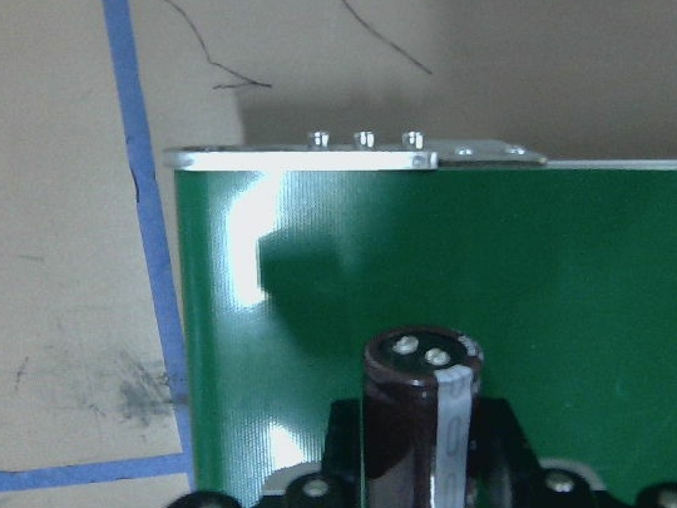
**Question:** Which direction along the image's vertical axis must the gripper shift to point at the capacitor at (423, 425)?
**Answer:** Up

